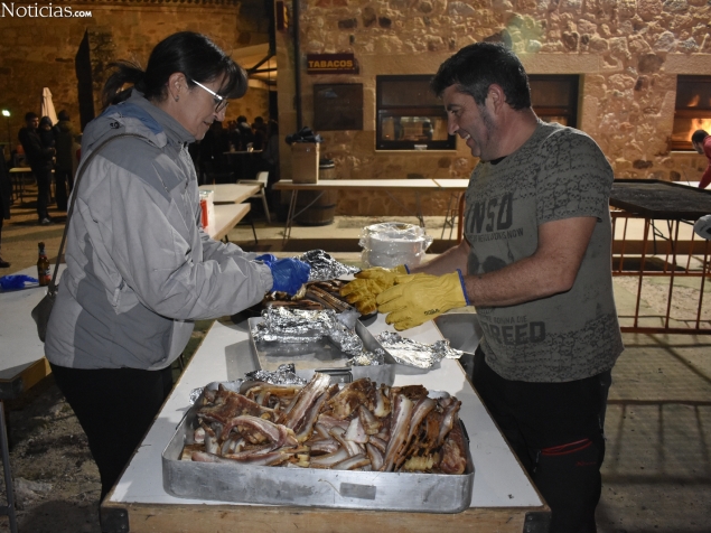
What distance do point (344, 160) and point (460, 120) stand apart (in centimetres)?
853

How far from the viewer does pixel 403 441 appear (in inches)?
61.1

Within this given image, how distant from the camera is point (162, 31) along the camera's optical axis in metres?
15.8

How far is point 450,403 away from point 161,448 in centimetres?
86

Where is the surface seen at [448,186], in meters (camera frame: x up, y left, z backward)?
(1.14, -1.33, -8.44)

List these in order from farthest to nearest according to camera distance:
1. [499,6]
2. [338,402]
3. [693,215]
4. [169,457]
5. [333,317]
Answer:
[499,6] > [693,215] > [333,317] > [338,402] > [169,457]

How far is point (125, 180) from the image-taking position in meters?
1.68

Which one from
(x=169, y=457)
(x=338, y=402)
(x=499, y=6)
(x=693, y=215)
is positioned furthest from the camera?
(x=499, y=6)

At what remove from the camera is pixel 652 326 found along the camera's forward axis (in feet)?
19.0

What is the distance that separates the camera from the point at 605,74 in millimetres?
10399

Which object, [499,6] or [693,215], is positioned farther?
[499,6]

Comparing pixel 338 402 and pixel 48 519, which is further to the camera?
pixel 48 519

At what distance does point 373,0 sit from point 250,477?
991 centimetres

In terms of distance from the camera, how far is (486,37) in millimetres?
10176

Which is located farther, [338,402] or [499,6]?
[499,6]

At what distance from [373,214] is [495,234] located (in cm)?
900

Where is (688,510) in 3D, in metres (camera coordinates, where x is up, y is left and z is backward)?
(-1.30, -1.77, -3.18)

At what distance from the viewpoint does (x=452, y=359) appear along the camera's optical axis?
8.17 feet

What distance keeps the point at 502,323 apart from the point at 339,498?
3.26ft

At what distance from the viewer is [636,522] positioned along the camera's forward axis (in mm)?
3075

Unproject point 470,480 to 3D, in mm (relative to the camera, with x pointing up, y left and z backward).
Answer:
(-510, -274, -1407)

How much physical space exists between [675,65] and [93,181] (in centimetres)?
1125

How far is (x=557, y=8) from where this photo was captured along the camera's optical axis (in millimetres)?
10068
